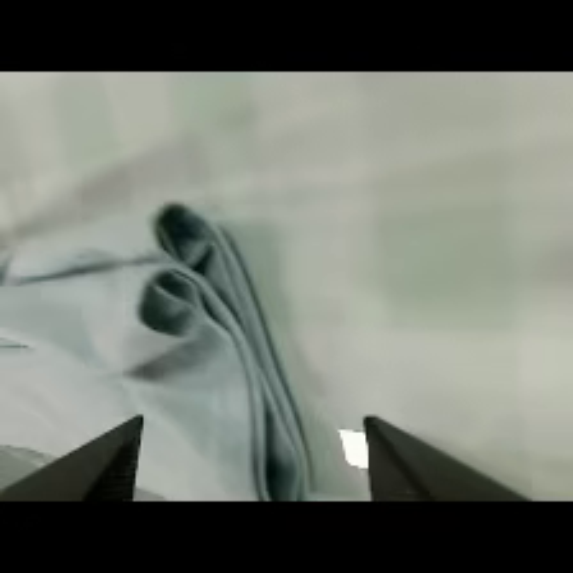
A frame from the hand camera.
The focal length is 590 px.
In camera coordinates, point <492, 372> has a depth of 193 mm.
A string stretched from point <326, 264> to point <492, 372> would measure 69 mm.
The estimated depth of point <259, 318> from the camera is 252 mm.
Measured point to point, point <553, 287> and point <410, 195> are 50 mm apart.
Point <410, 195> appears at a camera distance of 186 mm.
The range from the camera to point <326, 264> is 220 mm.
